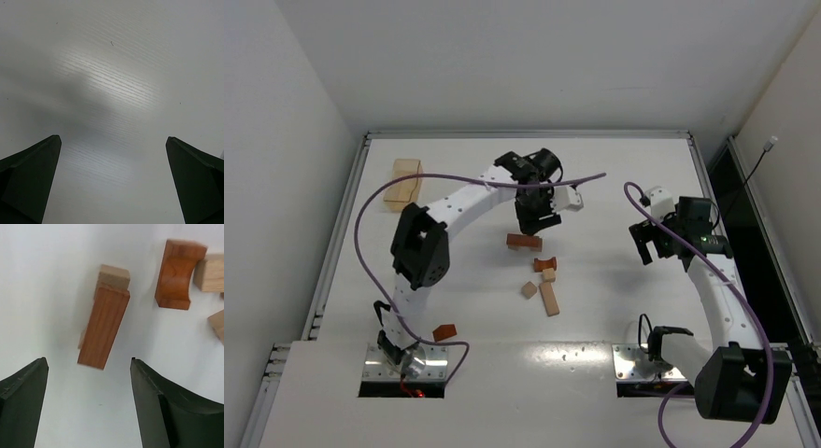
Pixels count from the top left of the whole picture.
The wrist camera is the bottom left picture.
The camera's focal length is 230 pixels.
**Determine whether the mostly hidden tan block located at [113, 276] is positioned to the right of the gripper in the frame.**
yep

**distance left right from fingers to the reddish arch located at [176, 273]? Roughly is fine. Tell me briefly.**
About 8 cm to the right, I think.

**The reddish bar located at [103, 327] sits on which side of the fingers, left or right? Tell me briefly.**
Confirmed: right.

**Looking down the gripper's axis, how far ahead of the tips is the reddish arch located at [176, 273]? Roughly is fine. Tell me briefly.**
11 cm or so.

